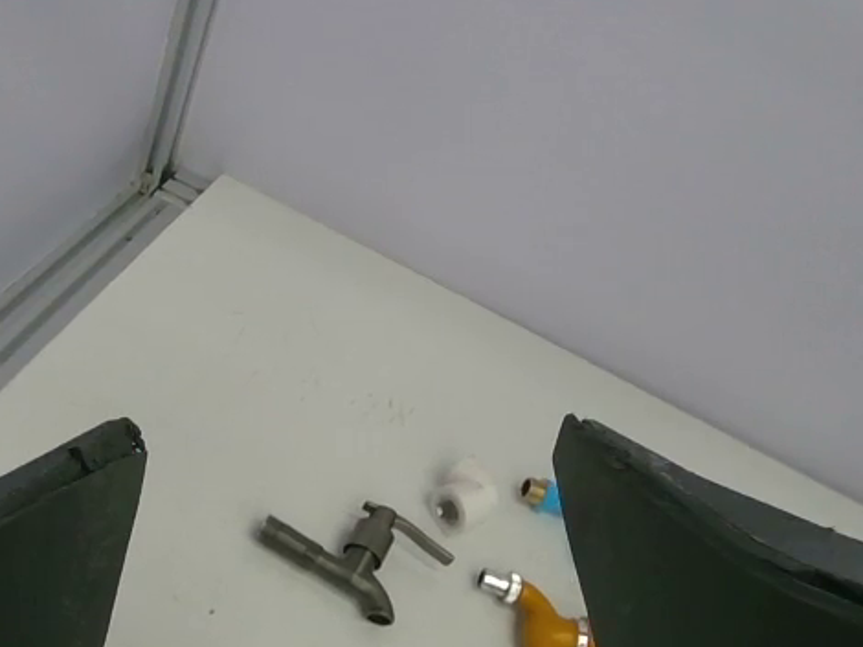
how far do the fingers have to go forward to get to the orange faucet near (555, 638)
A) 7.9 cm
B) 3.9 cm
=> A
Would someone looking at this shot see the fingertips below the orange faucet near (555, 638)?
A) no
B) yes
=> A
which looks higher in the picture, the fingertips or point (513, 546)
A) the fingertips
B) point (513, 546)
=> A
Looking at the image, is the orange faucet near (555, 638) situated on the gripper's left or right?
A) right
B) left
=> A
